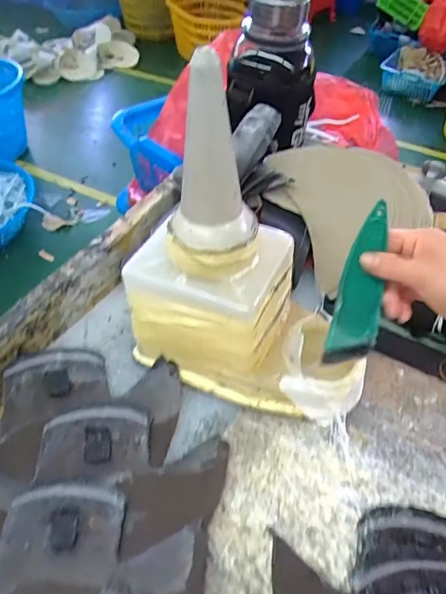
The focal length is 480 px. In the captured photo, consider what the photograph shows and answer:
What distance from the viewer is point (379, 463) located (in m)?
0.39

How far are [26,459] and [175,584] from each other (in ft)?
0.56

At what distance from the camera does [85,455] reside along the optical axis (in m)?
0.39

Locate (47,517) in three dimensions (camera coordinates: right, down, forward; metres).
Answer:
(-0.132, 0.166, 0.356)

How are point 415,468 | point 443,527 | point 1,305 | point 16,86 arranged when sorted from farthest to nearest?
1. point 16,86
2. point 1,305
3. point 415,468
4. point 443,527

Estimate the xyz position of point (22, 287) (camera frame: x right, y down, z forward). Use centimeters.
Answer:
(-70.7, -3.5, 167.6)

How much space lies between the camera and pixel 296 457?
0.39m

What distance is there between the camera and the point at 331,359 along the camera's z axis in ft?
1.30

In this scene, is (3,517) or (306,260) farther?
(306,260)

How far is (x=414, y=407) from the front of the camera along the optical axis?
0.43m

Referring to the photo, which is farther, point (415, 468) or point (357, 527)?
point (415, 468)

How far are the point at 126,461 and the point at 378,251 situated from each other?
26.9 centimetres

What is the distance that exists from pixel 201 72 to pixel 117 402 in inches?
10.91

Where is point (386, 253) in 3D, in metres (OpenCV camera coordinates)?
(0.132, -0.035, 0.385)

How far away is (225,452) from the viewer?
1.280 ft

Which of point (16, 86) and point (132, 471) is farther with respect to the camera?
point (16, 86)

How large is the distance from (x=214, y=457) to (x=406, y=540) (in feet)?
0.50

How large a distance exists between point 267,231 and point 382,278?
0.10 m

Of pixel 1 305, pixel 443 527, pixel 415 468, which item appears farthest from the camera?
pixel 1 305

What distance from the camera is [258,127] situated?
529mm

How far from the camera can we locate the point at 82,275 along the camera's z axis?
19.14 inches

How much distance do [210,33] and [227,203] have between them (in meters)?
2.52

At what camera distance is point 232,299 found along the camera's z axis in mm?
354
